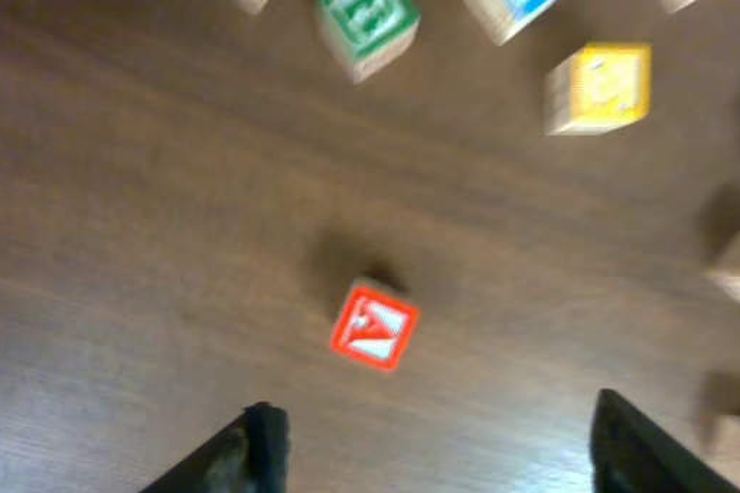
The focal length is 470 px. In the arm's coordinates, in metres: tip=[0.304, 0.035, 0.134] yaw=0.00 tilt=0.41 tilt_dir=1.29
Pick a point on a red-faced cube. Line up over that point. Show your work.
Red-faced cube: at (375, 323)
Where the gripper would land: (391, 323)
Gap right in the image ≈ -0.006 m
Gap up in the image ≈ 0.000 m
Image right, in the arm's axes = (cos(yaw), sin(yaw)) = (cos(0.00), sin(0.00)) = (1.000, 0.000)
Image up, in the arm's axes = (-sin(yaw), cos(yaw)) = (0.000, 1.000)
Move = gap right × image right + gap up × image up = -0.006 × (1.000, 0.000) + 0.000 × (0.000, 1.000) = (-0.006, 0.000) m
New position = tip + move = (0.304, 0.035) + (-0.006, 0.000) = (0.298, 0.035) m
Length of the move = √((-0.006)² + 0.000²) = 0.006 m
Lined up to begin with (within 0.02 m)? 0.006 < 0.02, so yes
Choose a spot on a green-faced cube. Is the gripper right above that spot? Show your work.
Green-faced cube: at (367, 26)
Where the gripper would land: (391, 323)
Gap right in the image ≈ -0.011 m
Gap up in the image ≈ 0.122 m
Image right, in the arm's axes = (cos(yaw), sin(yaw)) = (cos(0.00), sin(0.00)) = (1.000, 0.000)
Image up, in the arm's axes = (-sin(yaw), cos(yaw)) = (0.000, 1.000)
Move = gap right × image right + gap up × image up = -0.011 × (1.000, 0.000) + 0.122 × (0.000, 1.000) = (-0.011, 0.122) m
New position = tip + move = (0.304, 0.035) + (-0.011, 0.122) = (0.293, 0.157) m
Length of the move = √((-0.011)² + 0.122²) = 0.122 m
Lined up (within 0.02 m)? 0.122 ≥ 0.02, so no
